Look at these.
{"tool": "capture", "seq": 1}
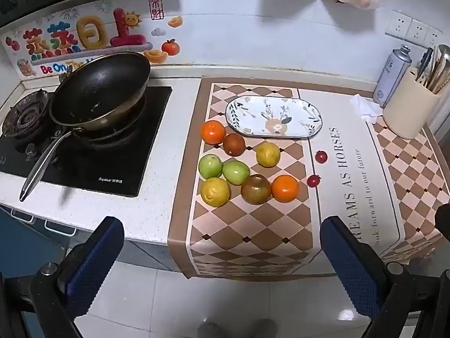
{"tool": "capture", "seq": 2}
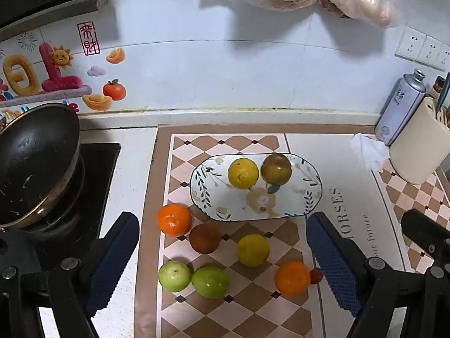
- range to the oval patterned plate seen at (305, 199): 465 mm
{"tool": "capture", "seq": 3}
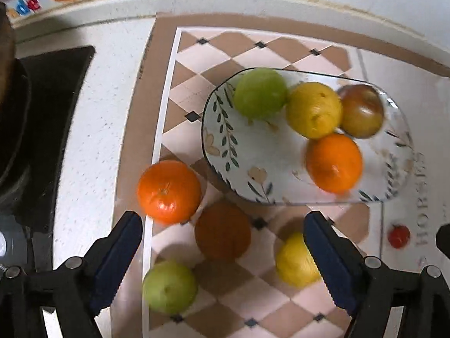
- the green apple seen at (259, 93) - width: 56 mm
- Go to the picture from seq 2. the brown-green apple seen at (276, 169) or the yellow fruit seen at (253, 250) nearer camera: the yellow fruit
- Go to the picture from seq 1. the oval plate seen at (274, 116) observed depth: 664 mm
